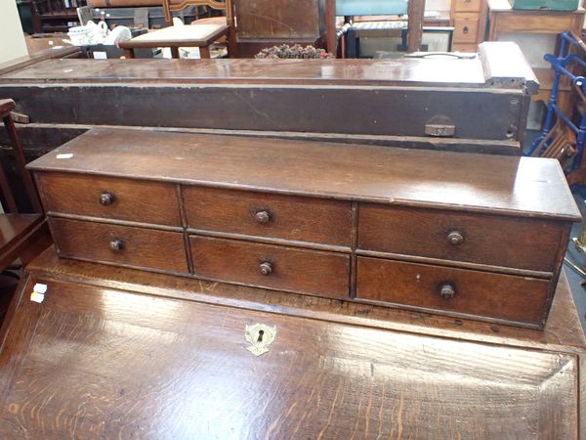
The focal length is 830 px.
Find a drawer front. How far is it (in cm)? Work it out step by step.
Pixel: (472, 234)
Edge pixels: (358, 226), (564, 245)
Span in the image = √((564 - 358)² + (245 - 226)²) = 207 px
True span ≈ 29.3 cm
Depth = focal length · true span / span in the image = 830 · 29.3 / 207 = 117.5 cm
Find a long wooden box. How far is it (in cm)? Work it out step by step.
Pixel: (318, 219)
Edge pixels: (41, 188), (565, 246)
Span in the image = √((565 - 41)² + (246 - 188)²) = 527 px
True span ≈ 80.3 cm
Depth = focal length · true span / span in the image = 830 · 80.3 / 527 = 126.5 cm
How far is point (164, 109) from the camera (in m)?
1.462
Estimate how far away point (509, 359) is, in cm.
120.1
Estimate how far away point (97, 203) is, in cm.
135.9
